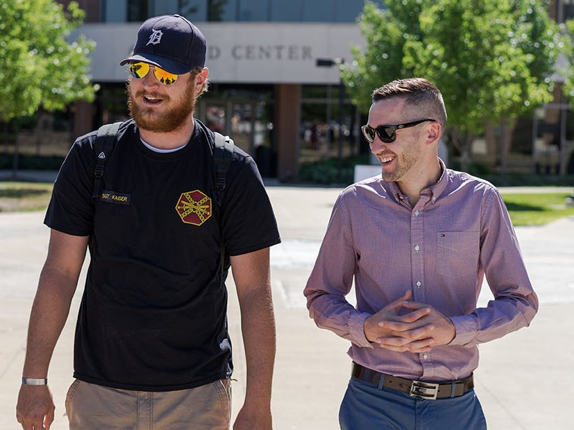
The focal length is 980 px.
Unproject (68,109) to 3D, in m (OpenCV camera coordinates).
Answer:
(-8.15, -3.96, 36.22)

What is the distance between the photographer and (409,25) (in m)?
27.1

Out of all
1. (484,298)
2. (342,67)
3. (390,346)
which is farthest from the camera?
(342,67)

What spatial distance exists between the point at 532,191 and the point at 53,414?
2947 centimetres

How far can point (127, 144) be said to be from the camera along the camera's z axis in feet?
10.9

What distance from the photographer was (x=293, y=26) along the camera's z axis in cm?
3349

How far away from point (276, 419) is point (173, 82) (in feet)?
11.2

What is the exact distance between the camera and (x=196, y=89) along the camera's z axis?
337 cm

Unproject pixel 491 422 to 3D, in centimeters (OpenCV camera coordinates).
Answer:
(127, 129, 627)

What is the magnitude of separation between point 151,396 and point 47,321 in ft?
1.44

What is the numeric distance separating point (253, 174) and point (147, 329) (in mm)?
631

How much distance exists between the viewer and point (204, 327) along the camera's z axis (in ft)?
10.6

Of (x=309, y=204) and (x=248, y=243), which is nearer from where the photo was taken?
(x=248, y=243)

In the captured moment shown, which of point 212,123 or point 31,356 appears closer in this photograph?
point 31,356

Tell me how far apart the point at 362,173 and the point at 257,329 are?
12.7 meters

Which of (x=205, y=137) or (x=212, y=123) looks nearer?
(x=205, y=137)

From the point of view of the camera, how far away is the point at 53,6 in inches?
949

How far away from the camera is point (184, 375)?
10.6ft

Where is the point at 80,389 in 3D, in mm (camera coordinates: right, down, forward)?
(-702, 594, 3302)

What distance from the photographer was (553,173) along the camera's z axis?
3722 cm

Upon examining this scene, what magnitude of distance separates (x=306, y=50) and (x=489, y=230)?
1203 inches

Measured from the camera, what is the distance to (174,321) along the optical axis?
10.5 feet

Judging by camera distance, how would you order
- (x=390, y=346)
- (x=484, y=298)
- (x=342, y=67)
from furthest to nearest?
(x=342, y=67) > (x=484, y=298) > (x=390, y=346)
